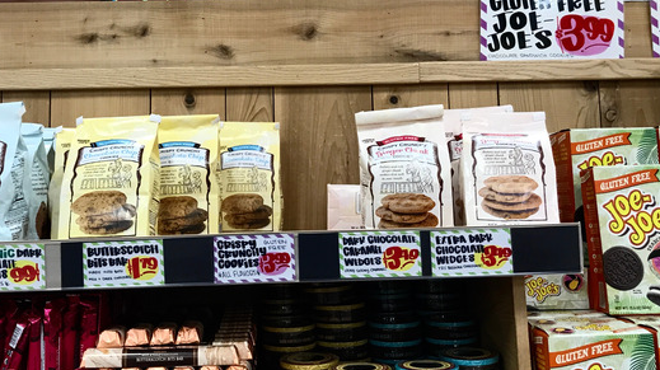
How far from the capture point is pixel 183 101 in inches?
68.7

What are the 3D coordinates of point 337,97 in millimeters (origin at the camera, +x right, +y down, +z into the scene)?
(20, -250, 1789)

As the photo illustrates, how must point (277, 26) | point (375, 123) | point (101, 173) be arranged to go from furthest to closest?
point (277, 26) → point (375, 123) → point (101, 173)

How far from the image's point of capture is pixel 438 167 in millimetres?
1399

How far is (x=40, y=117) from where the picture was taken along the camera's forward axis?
170 centimetres

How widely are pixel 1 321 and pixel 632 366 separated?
1282mm

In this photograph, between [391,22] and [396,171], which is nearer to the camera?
[396,171]

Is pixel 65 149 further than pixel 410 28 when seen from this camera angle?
No

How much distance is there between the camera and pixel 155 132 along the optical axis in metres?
1.35

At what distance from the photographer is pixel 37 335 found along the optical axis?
1229 millimetres

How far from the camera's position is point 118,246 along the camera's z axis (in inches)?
42.8

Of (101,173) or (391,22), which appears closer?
(101,173)

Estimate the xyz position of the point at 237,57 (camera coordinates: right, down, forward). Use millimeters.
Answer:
(-268, -366, 1782)

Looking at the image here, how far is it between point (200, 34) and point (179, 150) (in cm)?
50

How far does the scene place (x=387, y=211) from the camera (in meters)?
1.38

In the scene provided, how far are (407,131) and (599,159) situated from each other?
0.51 metres

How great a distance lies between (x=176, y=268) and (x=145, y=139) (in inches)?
14.3

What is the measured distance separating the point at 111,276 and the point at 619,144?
4.09ft

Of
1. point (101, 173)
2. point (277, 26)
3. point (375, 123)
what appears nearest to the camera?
point (101, 173)

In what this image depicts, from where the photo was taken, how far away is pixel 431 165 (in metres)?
1.39

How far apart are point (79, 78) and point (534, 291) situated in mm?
1330

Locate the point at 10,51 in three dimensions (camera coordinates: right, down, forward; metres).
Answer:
(-0.92, -0.38, 1.72)

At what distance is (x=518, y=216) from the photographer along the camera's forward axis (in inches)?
52.2
